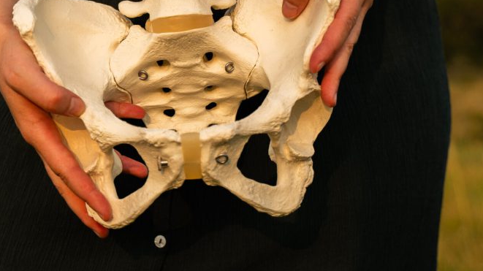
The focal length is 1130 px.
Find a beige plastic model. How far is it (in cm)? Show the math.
Location: (186, 80)
Edges: (23, 36), (329, 109)
Apparent size = √((329 − 23)² + (109 − 36)²) = 315 px
True size ≈ 23.2 cm
Depth = focal length × true size / apparent size = 1130 × 23.2 / 315 = 83.2 cm
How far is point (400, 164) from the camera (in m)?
0.932
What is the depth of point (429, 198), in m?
0.950
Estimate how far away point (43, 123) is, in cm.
80.4
